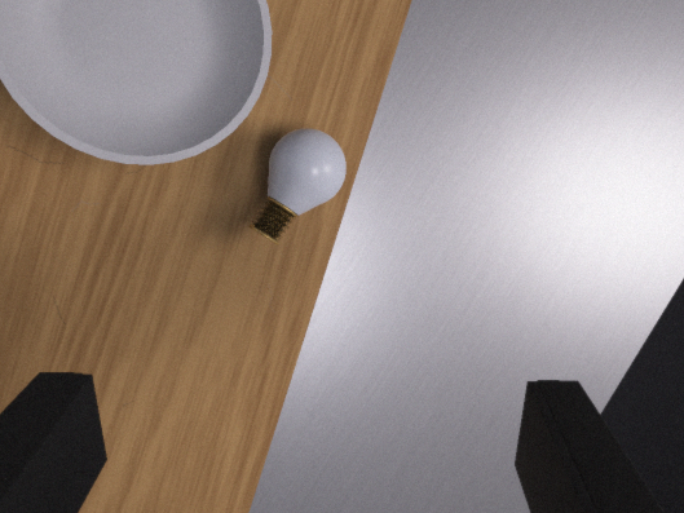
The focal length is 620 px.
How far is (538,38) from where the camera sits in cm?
28.0

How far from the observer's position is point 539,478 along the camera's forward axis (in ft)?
0.357

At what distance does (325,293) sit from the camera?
0.267 meters

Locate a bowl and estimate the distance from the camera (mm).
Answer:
[127,32], 228 mm

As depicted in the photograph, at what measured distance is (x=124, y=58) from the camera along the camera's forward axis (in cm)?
22.8

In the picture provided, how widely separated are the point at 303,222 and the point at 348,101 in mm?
54

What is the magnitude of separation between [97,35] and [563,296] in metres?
0.232

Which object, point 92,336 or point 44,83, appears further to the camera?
point 92,336

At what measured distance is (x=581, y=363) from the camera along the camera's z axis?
311 mm

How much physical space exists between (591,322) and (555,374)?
3.2 cm

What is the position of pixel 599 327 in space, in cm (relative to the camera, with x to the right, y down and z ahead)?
(13.2, 3.6, 31.1)

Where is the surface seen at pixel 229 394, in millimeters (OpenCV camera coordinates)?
(-47, 58, 260)

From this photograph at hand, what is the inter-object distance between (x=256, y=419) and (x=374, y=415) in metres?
0.054

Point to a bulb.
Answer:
(300,178)

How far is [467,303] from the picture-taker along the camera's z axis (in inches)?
11.30

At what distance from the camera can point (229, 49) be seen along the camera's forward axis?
0.236 metres

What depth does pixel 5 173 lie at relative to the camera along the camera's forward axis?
22.6 centimetres
